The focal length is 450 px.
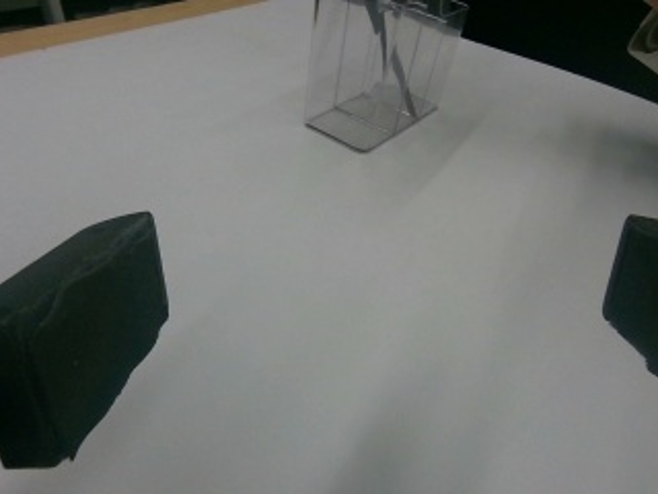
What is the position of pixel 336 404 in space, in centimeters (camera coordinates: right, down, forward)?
(0.3, 6.3, 18.0)

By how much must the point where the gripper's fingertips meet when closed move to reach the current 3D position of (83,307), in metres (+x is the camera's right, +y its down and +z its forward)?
(-0.046, 0.013, -0.041)

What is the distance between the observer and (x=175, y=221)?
0.25 meters

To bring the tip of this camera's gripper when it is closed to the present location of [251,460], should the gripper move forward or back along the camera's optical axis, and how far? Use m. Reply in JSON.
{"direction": "forward", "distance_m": 0.053}

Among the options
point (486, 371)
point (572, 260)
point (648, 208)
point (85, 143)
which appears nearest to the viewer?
point (486, 371)

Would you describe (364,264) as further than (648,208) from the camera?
No

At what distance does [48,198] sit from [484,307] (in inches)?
9.50

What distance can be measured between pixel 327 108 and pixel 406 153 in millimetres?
68

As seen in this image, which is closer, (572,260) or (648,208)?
(572,260)

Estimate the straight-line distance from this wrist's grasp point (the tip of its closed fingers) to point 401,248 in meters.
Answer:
0.15

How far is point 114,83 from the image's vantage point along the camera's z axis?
35.7cm

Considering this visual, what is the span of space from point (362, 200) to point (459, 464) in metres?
0.16

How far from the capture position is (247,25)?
494 millimetres

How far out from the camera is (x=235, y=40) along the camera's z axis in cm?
45.5

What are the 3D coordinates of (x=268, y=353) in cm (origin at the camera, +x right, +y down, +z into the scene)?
(-2.6, 4.6, 19.4)

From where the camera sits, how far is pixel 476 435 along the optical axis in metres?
0.18

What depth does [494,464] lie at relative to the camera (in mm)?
168

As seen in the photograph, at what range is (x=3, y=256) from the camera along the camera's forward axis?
217 mm

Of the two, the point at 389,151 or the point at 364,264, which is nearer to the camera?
the point at 364,264

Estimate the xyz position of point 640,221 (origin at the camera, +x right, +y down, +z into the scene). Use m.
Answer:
(0.055, -0.005, 0.075)

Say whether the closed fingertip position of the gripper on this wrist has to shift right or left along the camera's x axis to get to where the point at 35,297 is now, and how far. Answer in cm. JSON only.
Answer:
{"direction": "left", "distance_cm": 4.9}

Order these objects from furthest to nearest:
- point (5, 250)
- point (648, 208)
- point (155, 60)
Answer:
1. point (155, 60)
2. point (648, 208)
3. point (5, 250)

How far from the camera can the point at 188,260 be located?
22.8 centimetres

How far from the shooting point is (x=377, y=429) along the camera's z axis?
0.570ft

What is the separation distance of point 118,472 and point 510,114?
1.343 ft

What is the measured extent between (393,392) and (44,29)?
503 mm

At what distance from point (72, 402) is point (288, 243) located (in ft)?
0.60
